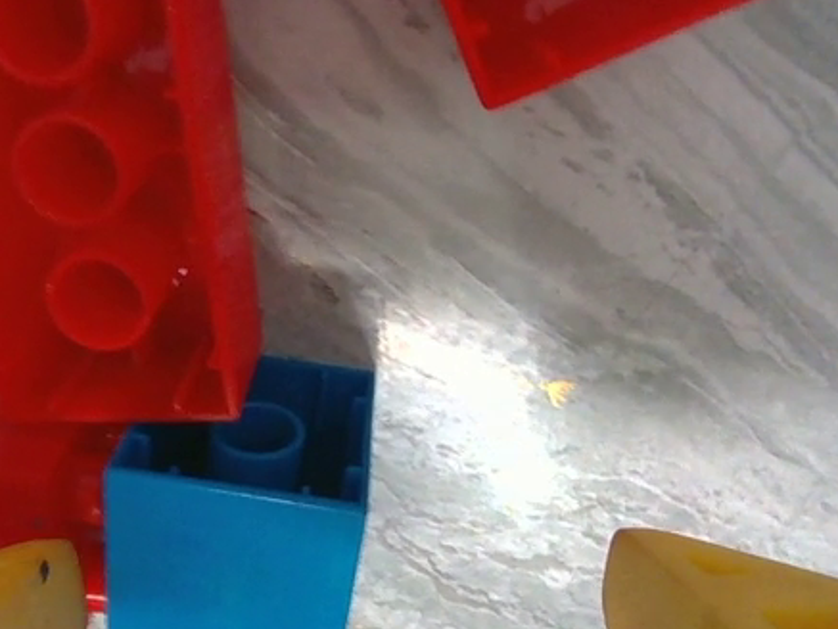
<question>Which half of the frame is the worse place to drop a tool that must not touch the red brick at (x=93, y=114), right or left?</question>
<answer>left</answer>
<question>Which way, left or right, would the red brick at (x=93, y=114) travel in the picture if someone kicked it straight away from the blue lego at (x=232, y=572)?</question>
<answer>left</answer>
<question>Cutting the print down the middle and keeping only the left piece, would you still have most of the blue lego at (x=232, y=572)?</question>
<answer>yes</answer>
